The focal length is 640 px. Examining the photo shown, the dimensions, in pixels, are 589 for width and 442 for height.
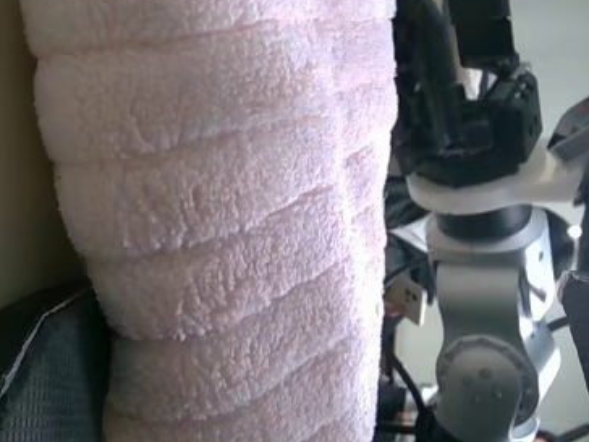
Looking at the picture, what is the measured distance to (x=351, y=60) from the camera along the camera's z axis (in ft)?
0.355

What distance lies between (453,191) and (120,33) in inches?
9.96

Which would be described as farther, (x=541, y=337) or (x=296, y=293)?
(x=541, y=337)

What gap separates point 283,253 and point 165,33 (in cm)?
3.0

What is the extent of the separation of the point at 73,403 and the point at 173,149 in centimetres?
3.3

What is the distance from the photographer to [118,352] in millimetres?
84

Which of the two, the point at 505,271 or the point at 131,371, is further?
the point at 505,271

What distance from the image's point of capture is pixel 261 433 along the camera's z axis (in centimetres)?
8.8

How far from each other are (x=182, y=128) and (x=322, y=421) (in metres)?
0.049

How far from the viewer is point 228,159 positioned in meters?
0.073

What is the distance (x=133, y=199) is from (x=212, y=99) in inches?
0.56

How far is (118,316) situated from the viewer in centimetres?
8.0

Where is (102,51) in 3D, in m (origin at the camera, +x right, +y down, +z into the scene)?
(-0.021, -0.019, 0.070)

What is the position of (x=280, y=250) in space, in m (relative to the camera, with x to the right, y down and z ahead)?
(-0.002, 0.004, 0.080)

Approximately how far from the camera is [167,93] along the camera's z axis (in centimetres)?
7.0

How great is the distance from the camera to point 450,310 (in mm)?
342

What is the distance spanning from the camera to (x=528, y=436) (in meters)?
0.351

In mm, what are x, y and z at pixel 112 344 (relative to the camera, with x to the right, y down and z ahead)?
(-24, 17, 85)

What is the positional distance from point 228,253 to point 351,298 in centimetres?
2.2

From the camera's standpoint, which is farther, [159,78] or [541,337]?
[541,337]

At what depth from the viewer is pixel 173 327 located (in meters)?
0.077
